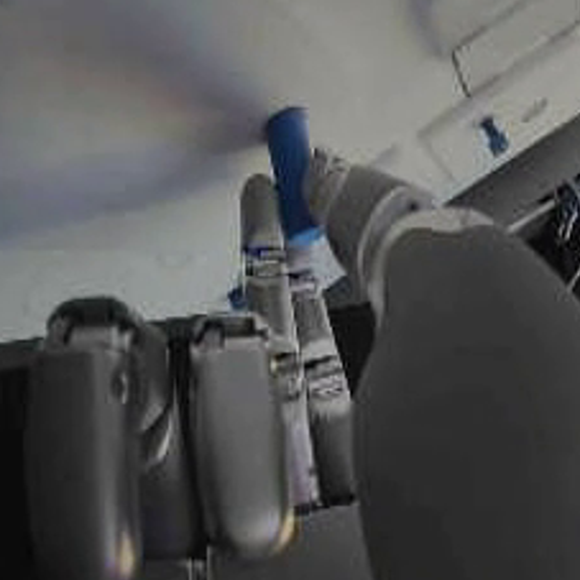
The camera sees point <218, 236> at a depth of 20.8 cm.
From the camera, point <376, 111> is more distant than point <233, 1> by 6.8 cm.
The 3D distance between point <297, 80> and point <568, 103> comes to 25.3 cm.
Of point <297, 80> and point <568, 103>, the more remote from the camera is point <568, 103>.
Measured from the camera, point <254, 126> is 14.1 cm away.
The distance between the camera and point <152, 287> comes out to 22.9 cm.
